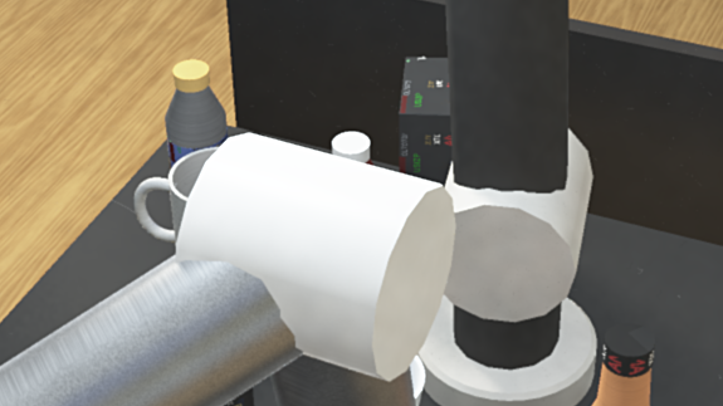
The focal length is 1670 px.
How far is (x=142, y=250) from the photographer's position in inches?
57.12

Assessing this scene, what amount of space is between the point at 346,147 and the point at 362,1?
289mm

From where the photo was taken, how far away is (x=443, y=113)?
52.88 inches

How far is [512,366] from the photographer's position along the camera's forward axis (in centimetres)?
127.1

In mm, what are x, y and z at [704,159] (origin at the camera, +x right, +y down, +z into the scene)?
(312, -40, 1534)

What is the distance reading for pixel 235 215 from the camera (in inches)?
31.10

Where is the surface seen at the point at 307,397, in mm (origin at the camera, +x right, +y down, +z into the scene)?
(-28, 100, 857)

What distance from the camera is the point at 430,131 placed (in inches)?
53.27

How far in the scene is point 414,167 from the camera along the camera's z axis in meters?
1.377

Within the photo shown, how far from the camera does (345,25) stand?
1.616 metres

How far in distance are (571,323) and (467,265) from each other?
0.509 ft

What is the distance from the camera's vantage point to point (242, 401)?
1.239 meters

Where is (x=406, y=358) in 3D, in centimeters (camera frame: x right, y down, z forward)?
(2.2, 7.7, 82.4)

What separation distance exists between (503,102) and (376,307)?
39.1 centimetres

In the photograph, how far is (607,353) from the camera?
1.007 meters
